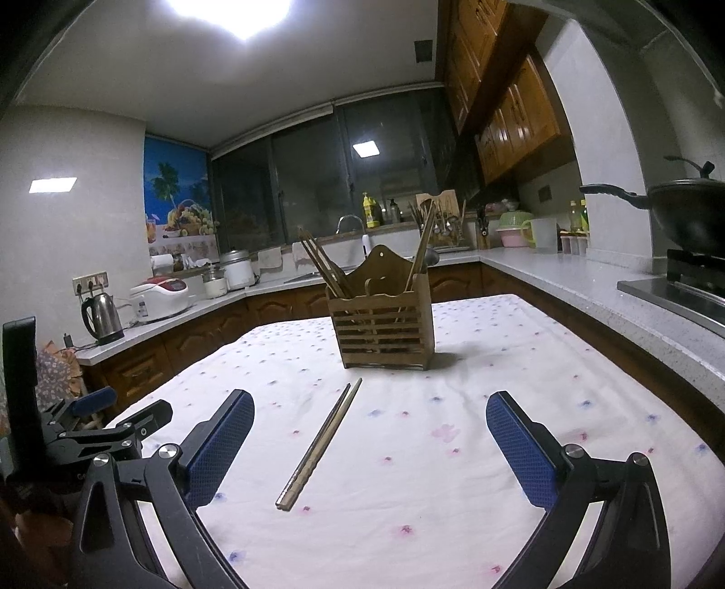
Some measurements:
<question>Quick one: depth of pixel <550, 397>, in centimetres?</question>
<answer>24.8</answer>
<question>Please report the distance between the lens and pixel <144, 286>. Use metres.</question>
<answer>1.066</answer>
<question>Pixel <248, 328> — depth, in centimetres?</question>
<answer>165.2</answer>
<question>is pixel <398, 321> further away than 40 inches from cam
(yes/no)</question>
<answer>No.</answer>
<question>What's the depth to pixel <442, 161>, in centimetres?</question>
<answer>188.8</answer>
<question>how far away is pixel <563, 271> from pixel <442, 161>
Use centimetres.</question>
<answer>163.6</answer>
